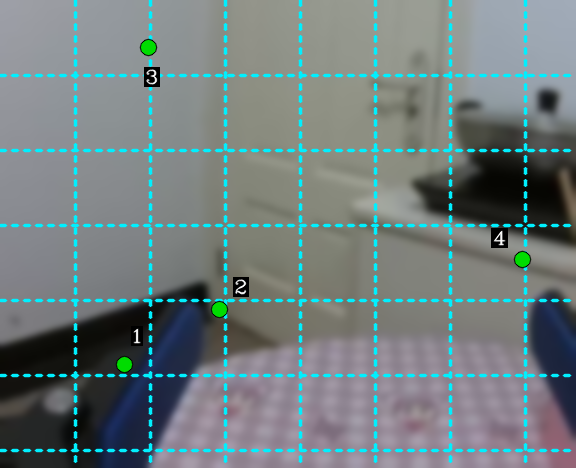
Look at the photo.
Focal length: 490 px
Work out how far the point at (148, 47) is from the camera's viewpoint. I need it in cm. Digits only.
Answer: 150.7
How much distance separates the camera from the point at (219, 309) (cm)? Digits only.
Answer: 193.7
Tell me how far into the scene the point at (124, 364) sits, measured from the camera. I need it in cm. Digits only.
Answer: 9.1
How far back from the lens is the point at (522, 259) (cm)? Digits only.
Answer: 56.1
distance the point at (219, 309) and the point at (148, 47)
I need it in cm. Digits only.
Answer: 101.7
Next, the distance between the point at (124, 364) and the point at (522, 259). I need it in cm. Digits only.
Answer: 57.0
